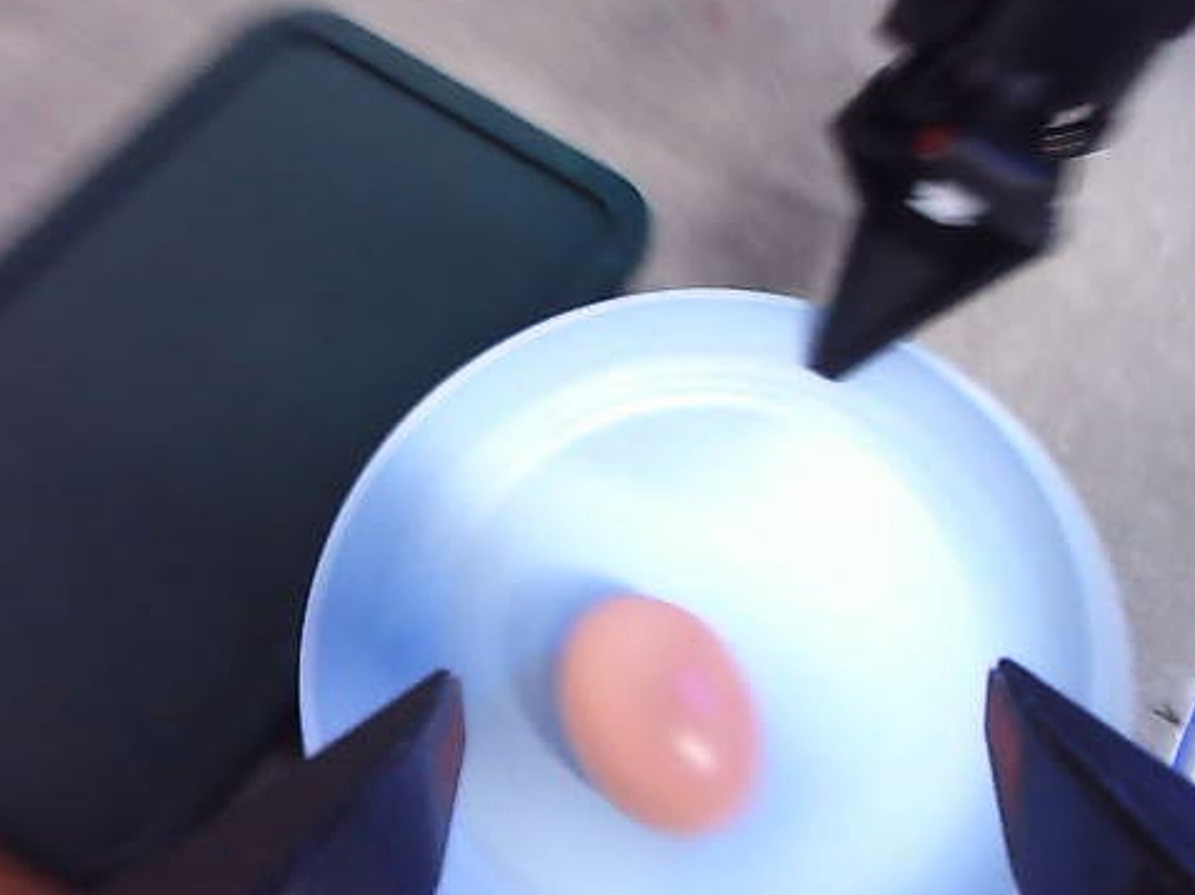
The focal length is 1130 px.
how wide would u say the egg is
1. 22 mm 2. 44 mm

2

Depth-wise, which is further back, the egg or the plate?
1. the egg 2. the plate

2

